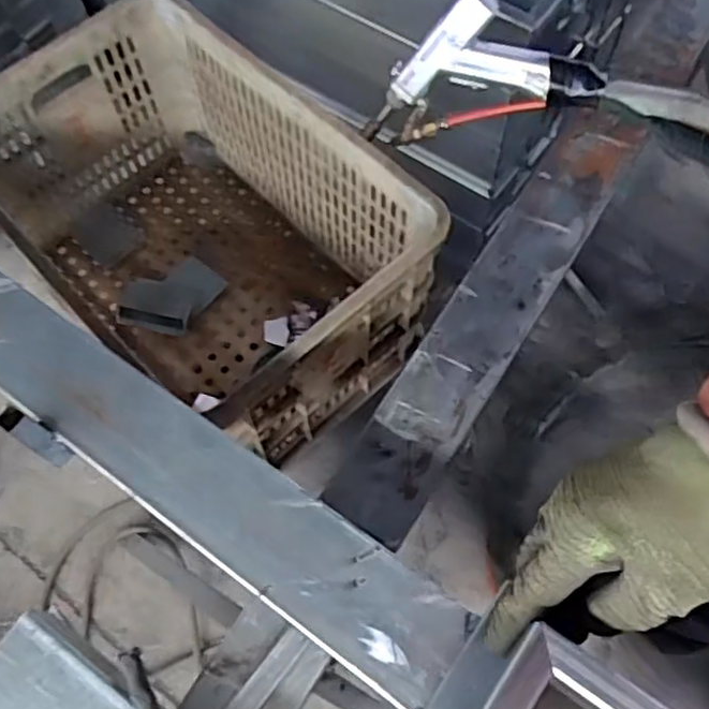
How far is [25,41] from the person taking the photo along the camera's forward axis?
48.40 inches

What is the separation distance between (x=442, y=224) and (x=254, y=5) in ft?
1.933

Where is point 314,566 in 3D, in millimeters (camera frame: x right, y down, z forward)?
(-28, 148, 488)

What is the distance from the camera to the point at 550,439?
4.183 feet

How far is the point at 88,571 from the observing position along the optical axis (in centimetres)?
118.4

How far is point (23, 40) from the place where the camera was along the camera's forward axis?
1.226 m

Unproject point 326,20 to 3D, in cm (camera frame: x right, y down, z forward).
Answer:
(-4.0, -47.1, 102.5)

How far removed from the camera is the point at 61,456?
1.788 feet

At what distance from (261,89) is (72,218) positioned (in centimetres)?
35.7

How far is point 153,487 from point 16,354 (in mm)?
167

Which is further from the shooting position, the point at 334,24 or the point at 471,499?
the point at 471,499

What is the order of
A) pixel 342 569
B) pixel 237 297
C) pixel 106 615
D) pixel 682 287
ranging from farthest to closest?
pixel 682 287
pixel 106 615
pixel 237 297
pixel 342 569

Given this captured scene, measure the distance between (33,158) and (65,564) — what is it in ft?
2.224

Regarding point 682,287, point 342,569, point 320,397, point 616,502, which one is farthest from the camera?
point 682,287

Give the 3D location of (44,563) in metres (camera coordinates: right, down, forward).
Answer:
(-0.533, 0.360, 1.188)

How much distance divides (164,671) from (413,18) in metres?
1.031

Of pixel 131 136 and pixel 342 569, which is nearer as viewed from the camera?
pixel 342 569

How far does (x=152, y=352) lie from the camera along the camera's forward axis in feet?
3.130

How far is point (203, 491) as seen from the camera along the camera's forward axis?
0.509m

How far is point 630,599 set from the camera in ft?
1.232

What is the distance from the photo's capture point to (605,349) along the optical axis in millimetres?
1388

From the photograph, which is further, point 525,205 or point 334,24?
point 334,24

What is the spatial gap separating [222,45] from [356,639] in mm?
707
